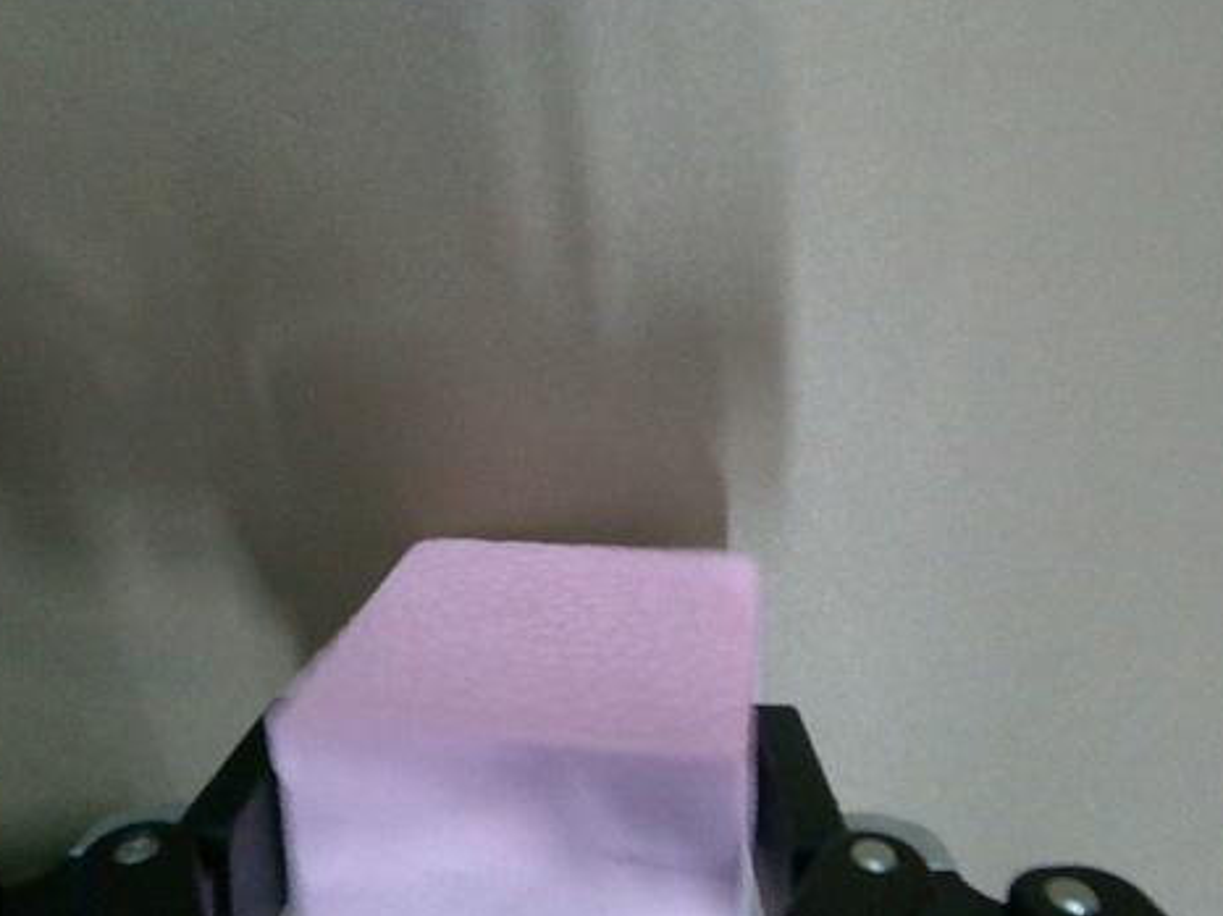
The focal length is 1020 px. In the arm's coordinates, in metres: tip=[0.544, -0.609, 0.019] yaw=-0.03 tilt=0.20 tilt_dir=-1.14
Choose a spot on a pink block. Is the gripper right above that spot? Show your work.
Pink block: at (526, 765)
Spot straight below the gripper: (534, 778)
Gap right in the picture: about -0.001 m
Gap up in the picture: about 0.028 m
Picture right, in the arm's axes = (cos(yaw), sin(yaw)) = (cos(-0.03), sin(-0.03)) = (1.000, -0.030)
Picture up, in the arm's axes = (-sin(yaw), cos(yaw)) = (0.030, 1.000)
Move = gap right * picture right + gap up * picture up = -0.001 * (1.000, -0.030) + 0.028 * (0.030, 1.000) = (0.000, 0.028) m
New position = tip + move = (0.544, -0.609) + (0.000, 0.028) = (0.544, -0.581) m
Length of the move = sqrt(0.000^2 + 0.028^2) = 0.028 m
Lined up (within 0.02 m)? 0.028 >= 0.02, so no
